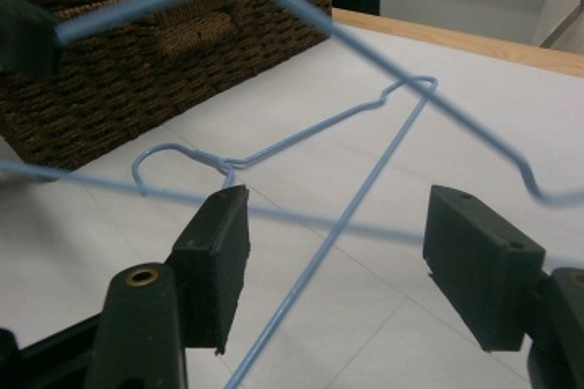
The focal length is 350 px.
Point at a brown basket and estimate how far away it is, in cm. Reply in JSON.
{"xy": [147, 69], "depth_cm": 32.3}
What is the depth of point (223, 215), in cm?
8.4
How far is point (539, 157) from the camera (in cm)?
26.1
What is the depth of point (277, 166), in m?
0.287
